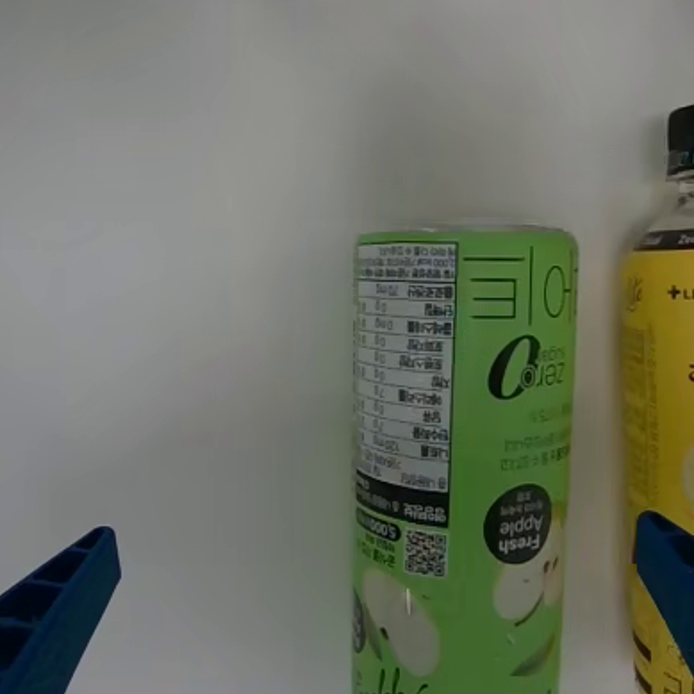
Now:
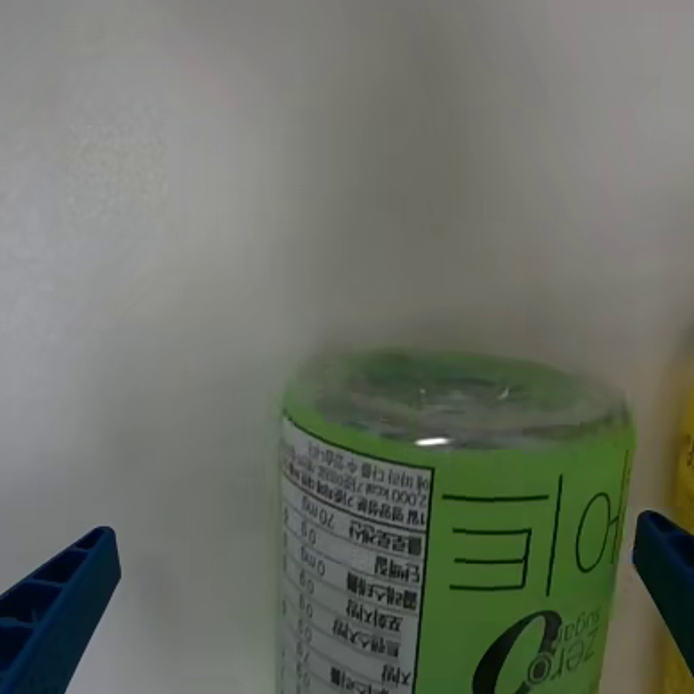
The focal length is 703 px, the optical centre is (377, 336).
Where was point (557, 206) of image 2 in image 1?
[523, 143]
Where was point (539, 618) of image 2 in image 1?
[526, 340]
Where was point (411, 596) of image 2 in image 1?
[448, 326]
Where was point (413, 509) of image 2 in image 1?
[446, 269]
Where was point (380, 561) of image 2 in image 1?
[428, 306]
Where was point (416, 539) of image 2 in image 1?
[449, 288]
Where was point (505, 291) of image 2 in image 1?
[492, 201]
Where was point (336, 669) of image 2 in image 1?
[402, 390]
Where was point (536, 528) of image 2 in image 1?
[519, 279]
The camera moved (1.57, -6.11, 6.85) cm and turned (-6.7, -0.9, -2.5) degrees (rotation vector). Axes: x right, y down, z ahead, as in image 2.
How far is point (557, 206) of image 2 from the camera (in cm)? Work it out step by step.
Match in image 1: (523, 143)
Lens distortion: small
With the camera's turn undone = (523, 143) rotated by (6.7, 0.9, 2.5) degrees = (551, 58)
Shift in y = 58 - 206 = -148 px
Pixels from centre = 58 - 336 = -278 px
Depth = (focal length × move down - pixels from centre × move ahead) / shift = (703 × (-6.11) - (-278) × 6.85) / (-148) = (-4295.33 - (-1904.3)) / (-148) = -2391.03 / (-148) = 16.2 cm
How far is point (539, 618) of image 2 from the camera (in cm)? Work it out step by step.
Match in image 1: (526, 340)
Lens distortion: small
With the camera's turn undone = (526, 340) rotated by (6.7, 0.9, 2.5) degrees = (540, 264)
Shift in y = 264 - 618 = -354 px
Pixels from centre = 264 - 336 = -72 px
Depth = (focal length × move down - pixels from centre × move ahead) / shift = (703 × (-6.11) - (-72) × 6.85) / (-354) = (-4295.33 - (-493.2)) / (-354) = -3802.13 / (-354) = 10.7 cm
